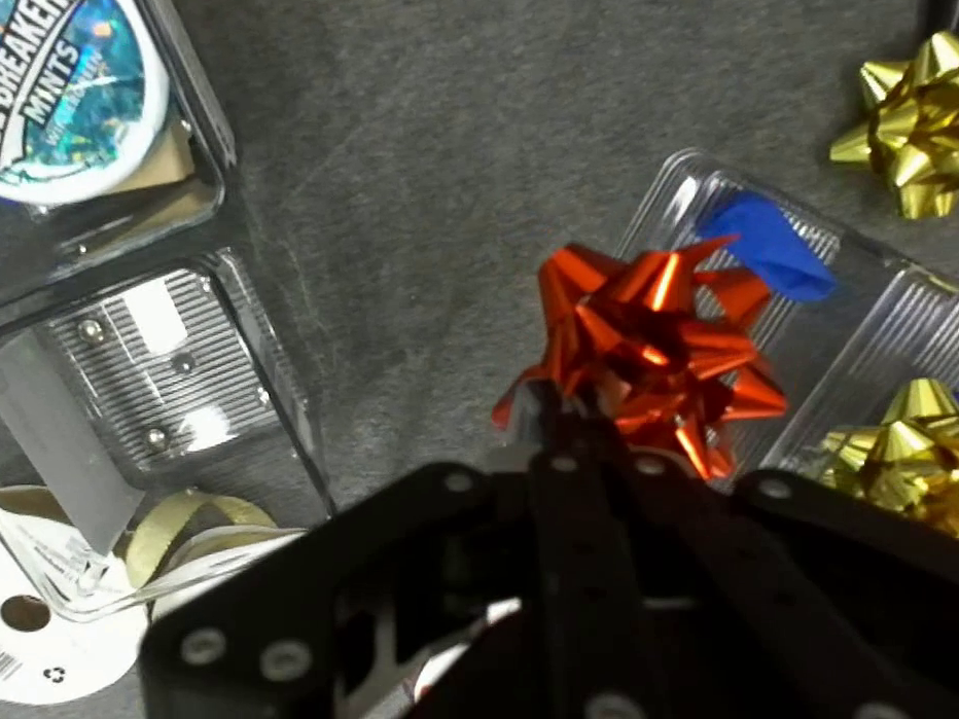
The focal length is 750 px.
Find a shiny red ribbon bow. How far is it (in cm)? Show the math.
Position in the image: (658, 338)
Endpoints: (543, 314), (764, 370)
Apparent size = √((764 − 543)² + (370 − 314)²) = 228 px
Physical size ≈ 4.9 cm
Depth = focal length × physical size ÷ apparent size = 750 × 4.9 ÷ 228 = 16.1 cm
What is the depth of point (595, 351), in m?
0.160
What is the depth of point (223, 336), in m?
0.299
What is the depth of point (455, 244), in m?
0.293
